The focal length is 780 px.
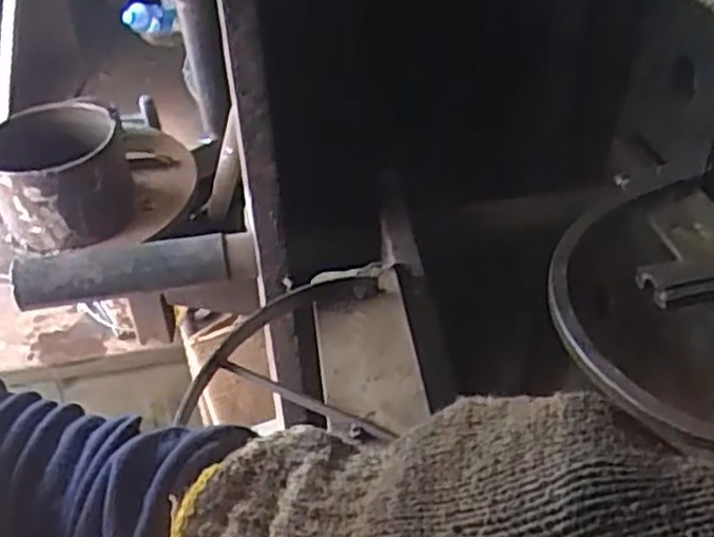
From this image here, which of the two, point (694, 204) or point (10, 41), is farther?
point (10, 41)

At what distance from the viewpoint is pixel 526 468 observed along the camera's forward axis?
16.8cm

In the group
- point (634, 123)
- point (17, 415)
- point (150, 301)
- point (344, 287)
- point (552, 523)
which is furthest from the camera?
point (150, 301)

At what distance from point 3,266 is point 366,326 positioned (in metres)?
0.381

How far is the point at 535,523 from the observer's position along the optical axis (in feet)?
0.516

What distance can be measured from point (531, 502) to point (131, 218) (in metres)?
0.573

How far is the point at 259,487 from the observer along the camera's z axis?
0.686ft

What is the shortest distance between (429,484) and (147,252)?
15.10 inches

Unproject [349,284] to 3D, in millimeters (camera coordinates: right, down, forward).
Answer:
(-4, 9, 441)

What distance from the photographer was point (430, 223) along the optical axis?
0.563m

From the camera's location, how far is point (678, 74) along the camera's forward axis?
53.5 centimetres

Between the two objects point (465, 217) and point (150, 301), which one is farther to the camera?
point (150, 301)

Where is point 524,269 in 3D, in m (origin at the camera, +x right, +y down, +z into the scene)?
(0.120, 0.001, 0.555)

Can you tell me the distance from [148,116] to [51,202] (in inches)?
8.27

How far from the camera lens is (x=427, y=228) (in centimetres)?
55.7

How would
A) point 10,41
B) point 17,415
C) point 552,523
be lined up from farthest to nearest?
point 10,41 > point 17,415 > point 552,523

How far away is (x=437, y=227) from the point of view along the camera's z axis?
0.555 m

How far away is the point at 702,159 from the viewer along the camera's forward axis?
20.56 inches

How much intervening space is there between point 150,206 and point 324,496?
555mm

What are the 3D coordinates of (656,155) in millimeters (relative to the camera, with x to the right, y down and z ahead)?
(214, -80, 555)

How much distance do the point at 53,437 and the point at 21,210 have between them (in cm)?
42.9

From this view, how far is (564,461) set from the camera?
164 millimetres

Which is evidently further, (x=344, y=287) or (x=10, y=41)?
(x=10, y=41)
